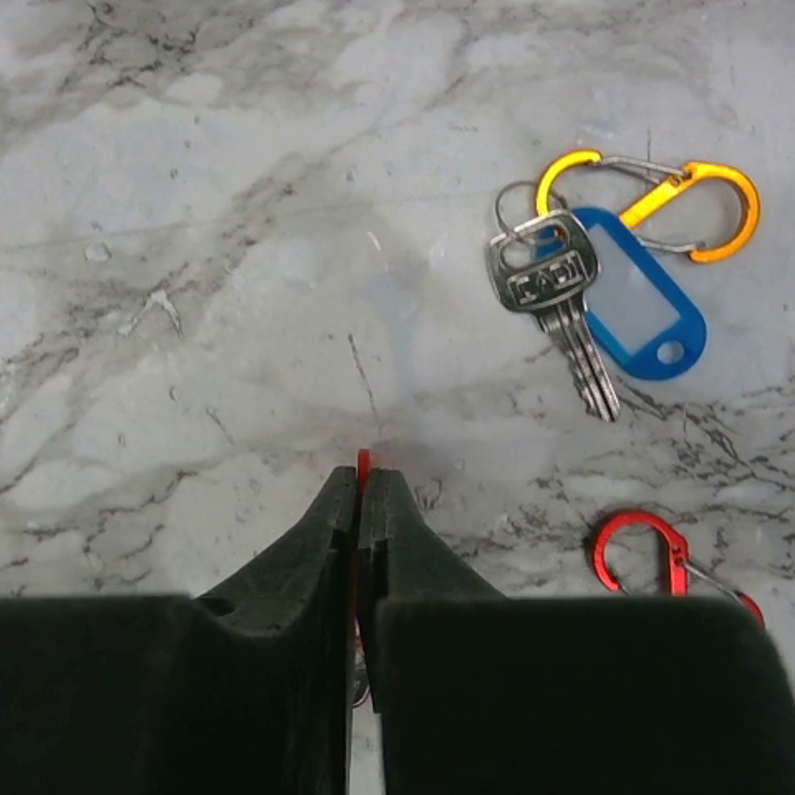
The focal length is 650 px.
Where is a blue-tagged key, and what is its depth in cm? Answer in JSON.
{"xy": [645, 322], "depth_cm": 15.5}
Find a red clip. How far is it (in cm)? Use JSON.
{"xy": [681, 567], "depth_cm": 16.2}
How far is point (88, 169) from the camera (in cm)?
15.8
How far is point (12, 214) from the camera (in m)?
0.160
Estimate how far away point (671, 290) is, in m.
0.151
